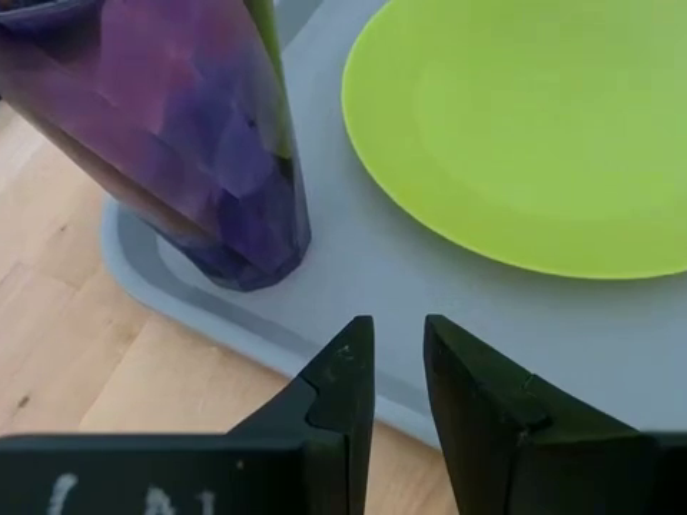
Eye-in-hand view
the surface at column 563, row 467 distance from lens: 0.047 m
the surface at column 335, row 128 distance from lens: 0.285 m
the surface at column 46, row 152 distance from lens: 0.308 m
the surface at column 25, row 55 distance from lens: 0.099 m
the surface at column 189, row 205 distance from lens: 0.161 m
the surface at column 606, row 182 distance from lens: 0.233 m
